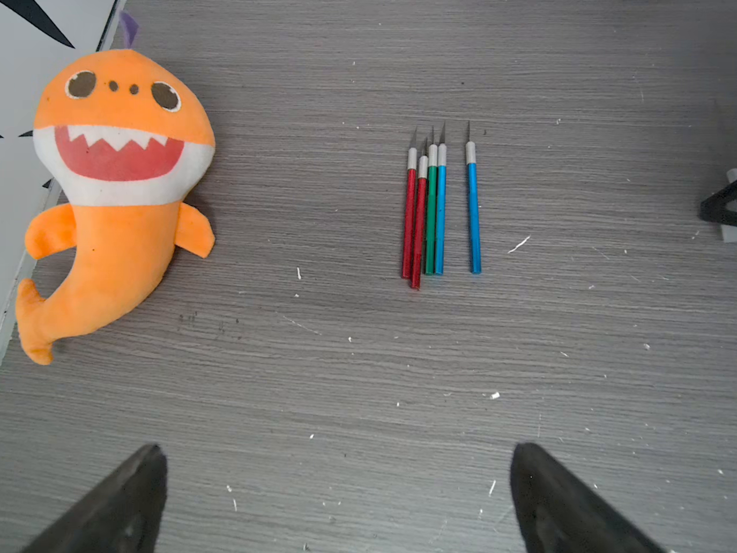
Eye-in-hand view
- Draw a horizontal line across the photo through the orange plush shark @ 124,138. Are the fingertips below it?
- yes
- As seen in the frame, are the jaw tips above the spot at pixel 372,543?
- yes
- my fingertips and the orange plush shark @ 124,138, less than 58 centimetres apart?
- yes
